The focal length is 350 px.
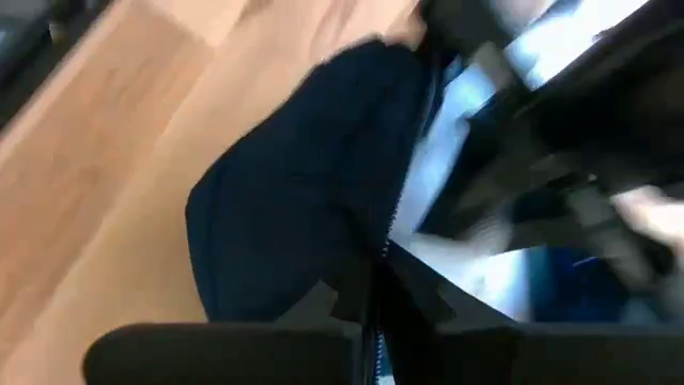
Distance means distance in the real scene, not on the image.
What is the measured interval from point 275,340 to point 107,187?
0.177 meters

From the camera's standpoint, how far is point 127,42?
0.602 ft

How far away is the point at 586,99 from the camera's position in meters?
0.126

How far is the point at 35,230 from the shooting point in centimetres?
15.7

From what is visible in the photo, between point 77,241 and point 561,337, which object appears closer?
point 561,337

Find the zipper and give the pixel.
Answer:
[393, 222]

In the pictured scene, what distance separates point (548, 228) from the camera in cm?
15.7

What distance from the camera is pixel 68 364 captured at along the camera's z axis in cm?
15.6

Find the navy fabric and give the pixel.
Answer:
(289, 183)

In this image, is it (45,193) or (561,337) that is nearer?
(561,337)

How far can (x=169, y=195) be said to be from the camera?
0.599ft

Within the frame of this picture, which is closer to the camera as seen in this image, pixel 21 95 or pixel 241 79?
pixel 21 95

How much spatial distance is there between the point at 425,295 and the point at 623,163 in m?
0.114

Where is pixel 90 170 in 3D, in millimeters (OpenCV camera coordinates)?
(-124, -12, 169)

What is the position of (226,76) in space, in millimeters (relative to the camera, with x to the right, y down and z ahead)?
(-69, -70, 204)

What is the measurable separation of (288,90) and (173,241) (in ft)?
0.368

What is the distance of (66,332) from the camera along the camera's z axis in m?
0.157

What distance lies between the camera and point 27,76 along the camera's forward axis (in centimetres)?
16.3

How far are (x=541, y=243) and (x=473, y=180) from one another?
45mm
